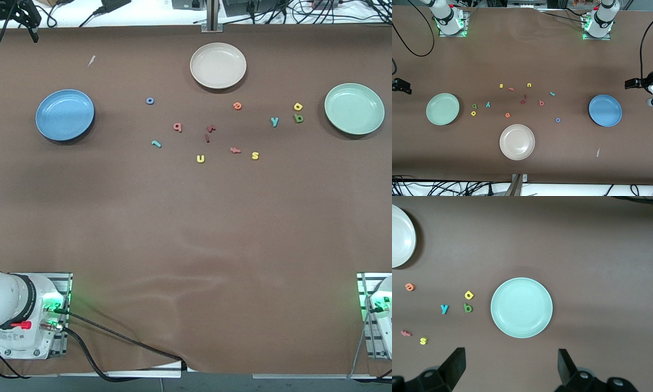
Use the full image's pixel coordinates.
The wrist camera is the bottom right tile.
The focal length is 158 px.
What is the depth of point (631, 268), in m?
0.503
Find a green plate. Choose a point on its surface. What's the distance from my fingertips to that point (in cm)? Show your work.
Where the fingertips would meet: pixel (513, 352), depth ~ 16.4 cm
Green plate: pixel (522, 307), depth ~ 52.7 cm
Forward = object depth - fingertip depth = 52.7 - 16.4 = 36.3 cm
Right of the fingertips ~ 0.7 cm
Down from the fingertips ~ -1.5 cm
Total distance = sqrt(forward**2 + right**2 + down**2) = sqrt(36.3**2 + 0.7**2 + (-1.5)**2) = 36.3 cm
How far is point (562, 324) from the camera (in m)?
0.535
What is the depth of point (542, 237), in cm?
50.1
